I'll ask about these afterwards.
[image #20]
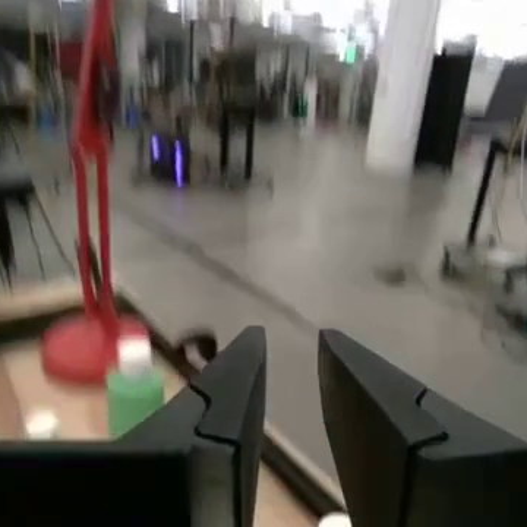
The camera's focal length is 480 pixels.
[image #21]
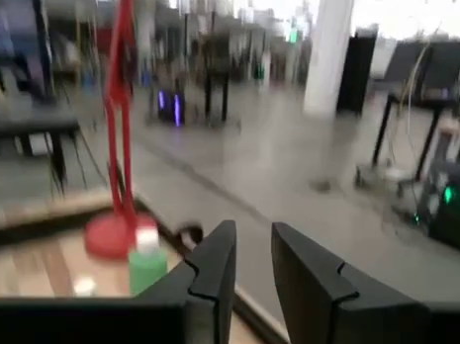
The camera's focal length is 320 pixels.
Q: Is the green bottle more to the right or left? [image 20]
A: left
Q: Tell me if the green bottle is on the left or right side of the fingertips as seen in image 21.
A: left
